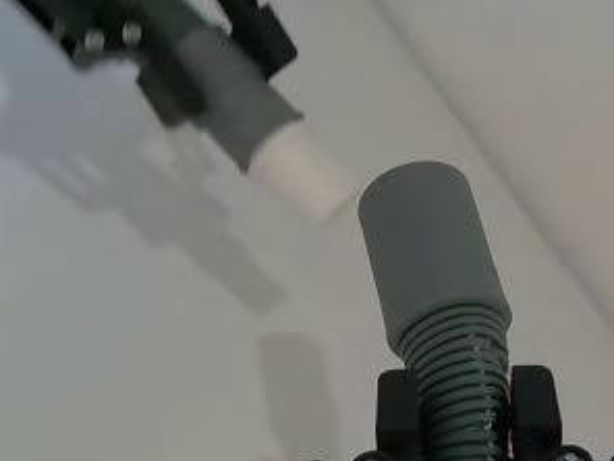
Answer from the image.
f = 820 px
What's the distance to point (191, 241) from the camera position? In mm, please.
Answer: About 336 mm.
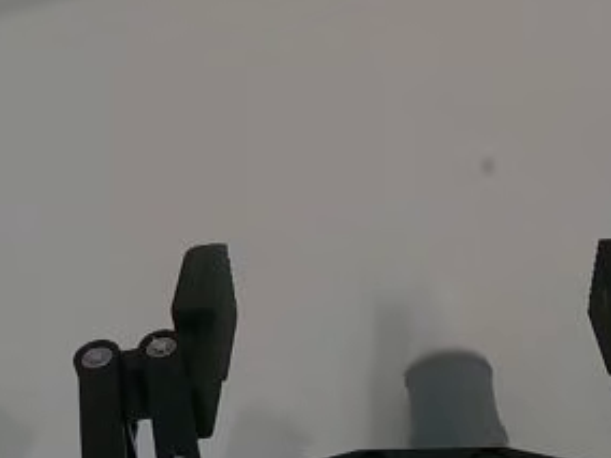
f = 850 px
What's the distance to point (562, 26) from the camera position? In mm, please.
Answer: About 386 mm.
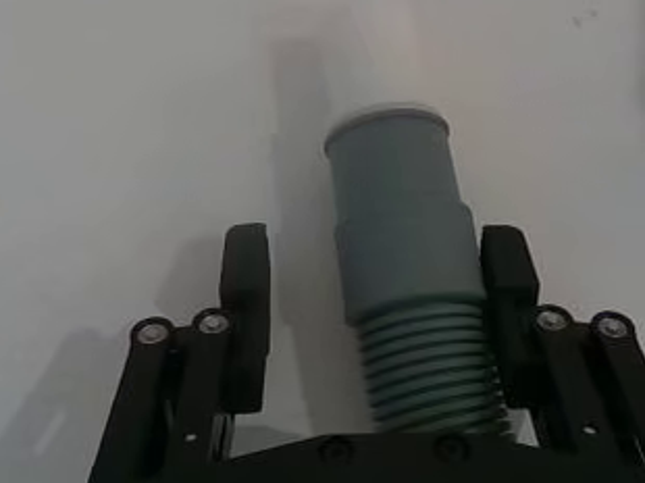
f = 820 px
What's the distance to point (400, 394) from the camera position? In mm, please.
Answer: About 147 mm.
